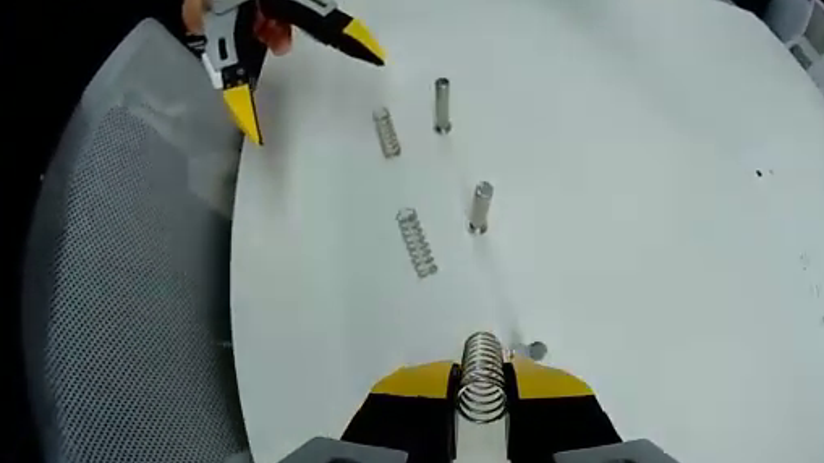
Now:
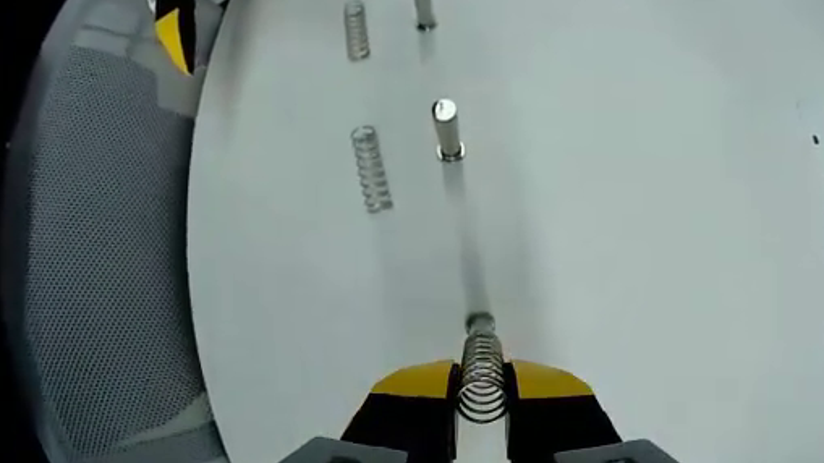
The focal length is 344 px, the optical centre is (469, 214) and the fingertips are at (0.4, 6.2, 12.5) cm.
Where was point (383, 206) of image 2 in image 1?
[430, 271]
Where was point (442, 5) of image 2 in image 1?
[454, 109]
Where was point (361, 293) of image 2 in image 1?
[417, 343]
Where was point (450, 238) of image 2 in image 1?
[487, 295]
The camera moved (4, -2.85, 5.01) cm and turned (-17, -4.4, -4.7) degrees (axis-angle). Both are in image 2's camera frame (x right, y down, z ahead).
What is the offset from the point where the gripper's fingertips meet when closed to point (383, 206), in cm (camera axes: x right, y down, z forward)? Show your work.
Same point in image 1: (430, 271)
Lens distortion: small
Corrected for the turn = (430, 271) rotated by (17, 4.4, 4.7) degrees = (457, 166)
Parallax in x = 457 - 383 = 74 px
Pixels from centre = 457 - 469 = -12 px
Depth = (focal length * move right - pixels from centre * move ahead) / parallax = (344 * 4 - (-12) * 5.01) / 74 = (1376 - (-60.12)) / 74 = 1436.12 / 74 = 19.4 cm
Right of the camera = (x - centre x) * depth / focal length = (383 - 469) * 19.4 / 344 = -4.8 cm
Down from the camera = (y - centre y) * depth / focal length = (206 - 214) * 19.4 / 344 = -0.5 cm
From the fingertips = (right, down, depth) - fingertips = (-4.8, -0.5, 19.4) - (0.4, 6.2, 12.5) = (-5.2, -6.7, 6.9) cm
Between the fingers? no
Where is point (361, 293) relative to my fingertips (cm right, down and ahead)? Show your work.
Same point in image 1: (417, 343)
Lens distortion: small
Corrected for the turn = (417, 343) rotated by (17, 4.4, 4.7) degrees = (441, 232)
Parallax in x = 441 - 361 = 80 px
Pixels from centre = 441 - 469 = -28 px
Depth = (focal length * move right - pixels from centre * move ahead) / parallax = (344 * 4 - (-28) * 5.01) / 80 = (1376 - (-140.28)) / 80 = 1516.28 / 80 = 19.0 cm
Right of the camera: about -6.3 cm
Down from the camera: about 4.6 cm
From the fingertips = (right, down, depth) - fingertips = (-6.3, 4.6, 19.0) - (0.4, 6.2, 12.5) = (-6.7, -1.6, 6.5) cm
Between the fingers? no
